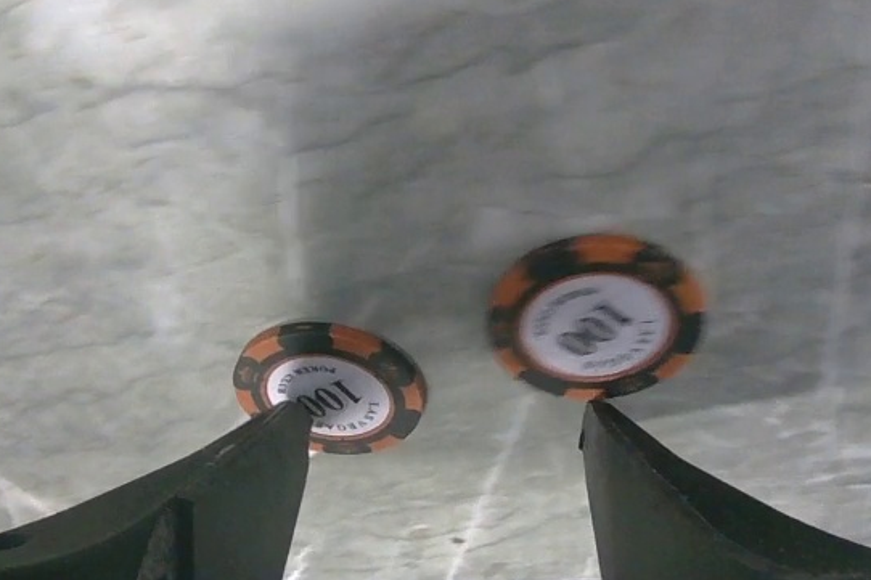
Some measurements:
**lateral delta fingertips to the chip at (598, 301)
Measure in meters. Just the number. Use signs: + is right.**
+0.029

